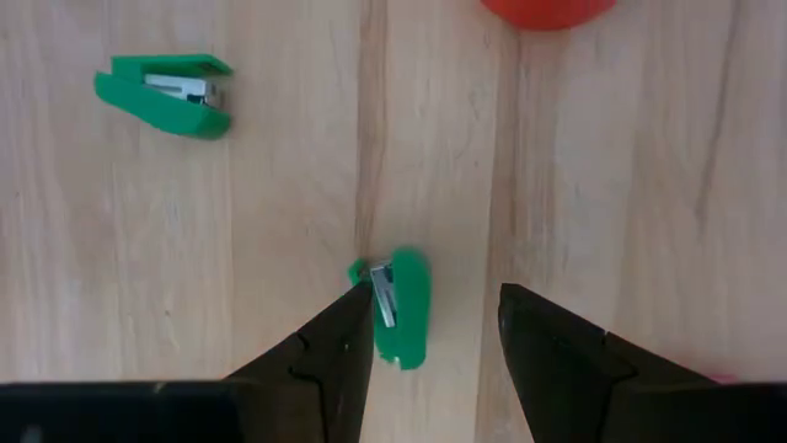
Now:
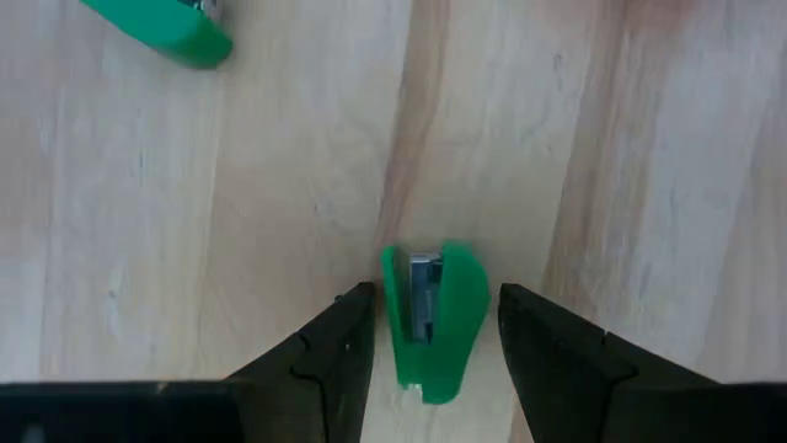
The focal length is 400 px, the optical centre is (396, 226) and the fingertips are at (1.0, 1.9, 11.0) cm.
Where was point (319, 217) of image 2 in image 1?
[310, 238]
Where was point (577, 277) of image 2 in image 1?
[512, 259]
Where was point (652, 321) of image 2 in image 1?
[576, 287]
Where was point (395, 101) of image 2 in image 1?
[355, 144]
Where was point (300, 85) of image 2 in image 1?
[284, 141]
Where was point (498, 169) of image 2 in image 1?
[439, 185]
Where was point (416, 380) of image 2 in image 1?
[394, 354]
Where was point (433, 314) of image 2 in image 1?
[395, 304]
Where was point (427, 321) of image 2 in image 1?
[392, 310]
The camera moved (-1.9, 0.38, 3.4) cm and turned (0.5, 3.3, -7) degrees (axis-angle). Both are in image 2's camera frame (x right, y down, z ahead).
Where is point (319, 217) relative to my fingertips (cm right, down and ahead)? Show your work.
Same point in image 1: (310, 238)
Lens distortion: small
With the camera's turn undone = (310, 238) rotated by (-0.5, -3.3, 7) degrees = (285, 230)
Parallax in x = 285 - 319 = -34 px
Pixels from centre = 285 - 396 = -111 px
Depth = (focal length * move right - pixels from centre * move ahead) / parallax = (400 * (-1.9) - (-111) * 3.4) / (-34) = (-760 - (-377.4)) / (-34) = -382.6 / (-34) = 11.3 cm
Right of the camera = (x - centre x) * depth / focal length = (319 - 396) * 11.3 / 400 = -2.2 cm
Down from the camera = (y - centre y) * depth / focal length = (217 - 226) * 11.3 / 400 = -0.3 cm
Offset = (right, down, depth) - fingertips = (-2.2, -0.3, 11.3) - (1.0, 1.9, 11.0) = (-3.2, -2.2, 0.3) cm
Between the fingers? no
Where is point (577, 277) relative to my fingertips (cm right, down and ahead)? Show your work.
Same point in image 1: (512, 259)
Lens distortion: small
With the camera's turn undone = (512, 259) rotated by (-0.5, -3.3, 7) degrees = (483, 274)
Parallax in x = 483 - 577 = -94 px
Pixels from centre = 483 - 396 = 87 px
Depth = (focal length * move right - pixels from centre * move ahead) / parallax = (400 * (-1.9) - 87 * 3.4) / (-94) = (-760 - 295.8) / (-94) = -1055.8 / (-94) = 11.2 cm
Right of the camera = (x - centre x) * depth / focal length = (577 - 396) * 11.2 / 400 = 5.1 cm
Down from the camera = (y - centre y) * depth / focal length = (277 - 226) * 11.2 / 400 = 1.4 cm
Offset = (right, down, depth) - fingertips = (5.1, 1.4, 11.2) - (1.0, 1.9, 11.0) = (4.1, -0.5, 0.2) cm
Between the fingers? maybe
